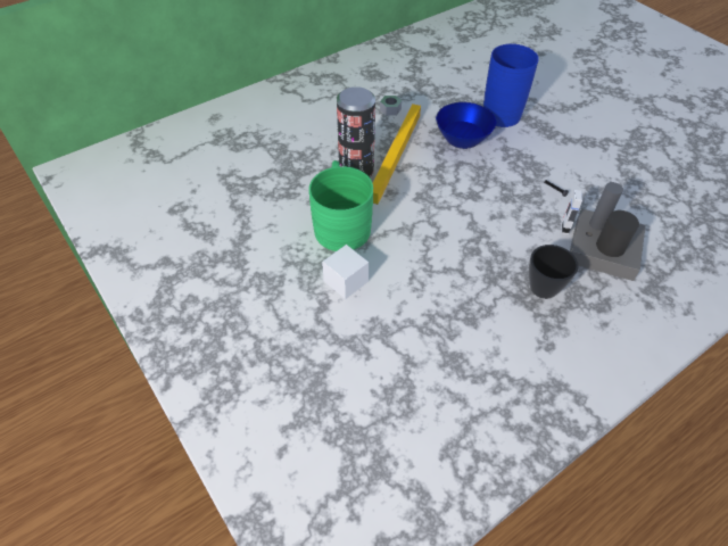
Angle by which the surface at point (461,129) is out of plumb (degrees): 90 deg
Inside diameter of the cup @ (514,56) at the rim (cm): 6.9 cm
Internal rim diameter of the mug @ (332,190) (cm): 7.9 cm
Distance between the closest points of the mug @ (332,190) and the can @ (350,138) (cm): 2.3 cm
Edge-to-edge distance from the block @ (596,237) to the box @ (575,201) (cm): 0.6 cm
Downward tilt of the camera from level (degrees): 51 deg
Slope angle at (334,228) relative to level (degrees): 89 deg
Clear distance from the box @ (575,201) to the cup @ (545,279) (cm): 7.5 cm
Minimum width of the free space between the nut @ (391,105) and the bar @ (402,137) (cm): 2.1 cm
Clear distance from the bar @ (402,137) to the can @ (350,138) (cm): 1.2 cm
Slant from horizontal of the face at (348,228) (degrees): 89 deg
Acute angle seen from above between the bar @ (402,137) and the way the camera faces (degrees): 19 deg
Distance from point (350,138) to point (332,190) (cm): 7.8 cm
